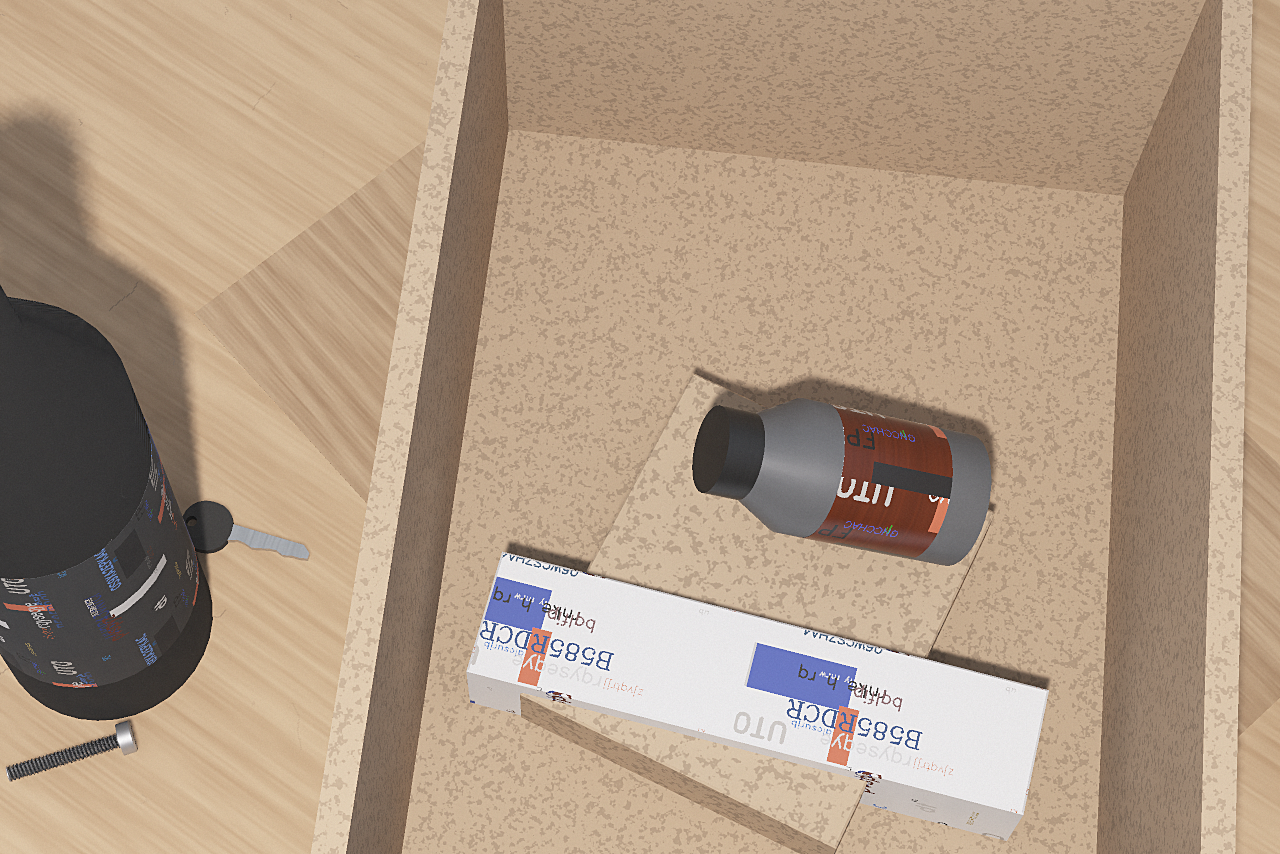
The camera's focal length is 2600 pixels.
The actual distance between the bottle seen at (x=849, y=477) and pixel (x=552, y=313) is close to 0.169 m.
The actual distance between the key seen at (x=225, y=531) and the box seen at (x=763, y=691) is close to 0.208 m.
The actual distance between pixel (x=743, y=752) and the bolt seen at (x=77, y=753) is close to 0.233 m.
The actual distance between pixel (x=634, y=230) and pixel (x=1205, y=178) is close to 0.241 m.
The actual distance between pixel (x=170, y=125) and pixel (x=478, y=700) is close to 0.267 m.
